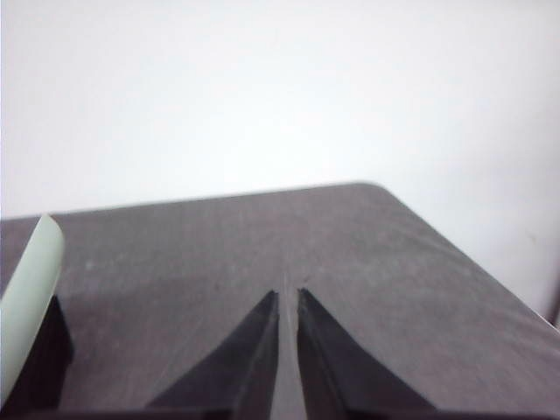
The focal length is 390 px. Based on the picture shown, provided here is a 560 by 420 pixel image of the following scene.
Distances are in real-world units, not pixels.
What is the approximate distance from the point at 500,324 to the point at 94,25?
70.9 centimetres

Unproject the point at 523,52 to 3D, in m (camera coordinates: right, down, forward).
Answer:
(0.478, -0.318, 0.804)

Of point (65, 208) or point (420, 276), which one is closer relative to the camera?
point (420, 276)

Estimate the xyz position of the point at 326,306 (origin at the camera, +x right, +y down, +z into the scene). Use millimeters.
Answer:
(49, 123, 499)

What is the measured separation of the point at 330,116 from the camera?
2.520 feet

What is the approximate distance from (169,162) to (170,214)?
9.8 cm

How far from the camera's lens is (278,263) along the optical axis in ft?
1.91

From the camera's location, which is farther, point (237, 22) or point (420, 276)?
point (237, 22)

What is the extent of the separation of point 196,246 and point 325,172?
1.065 feet

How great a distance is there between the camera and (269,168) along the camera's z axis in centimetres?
78.6

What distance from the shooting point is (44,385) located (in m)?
0.33

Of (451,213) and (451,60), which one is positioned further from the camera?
(451,213)

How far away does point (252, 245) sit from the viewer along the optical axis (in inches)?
24.72

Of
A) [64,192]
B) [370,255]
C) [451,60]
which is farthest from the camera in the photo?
[451,60]

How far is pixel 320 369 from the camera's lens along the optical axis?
0.08 meters

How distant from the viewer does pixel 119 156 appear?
708 millimetres

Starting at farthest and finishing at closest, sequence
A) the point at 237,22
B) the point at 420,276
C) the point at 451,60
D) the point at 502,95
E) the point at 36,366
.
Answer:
the point at 502,95 > the point at 451,60 > the point at 237,22 > the point at 420,276 > the point at 36,366

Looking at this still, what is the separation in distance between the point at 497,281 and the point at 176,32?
0.62m

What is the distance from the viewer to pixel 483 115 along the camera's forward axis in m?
0.84

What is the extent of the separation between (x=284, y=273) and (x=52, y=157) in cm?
45.3

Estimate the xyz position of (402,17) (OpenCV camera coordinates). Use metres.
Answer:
(0.207, -0.344, 0.715)

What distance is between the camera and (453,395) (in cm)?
38.6

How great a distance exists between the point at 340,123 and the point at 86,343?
22.34 inches
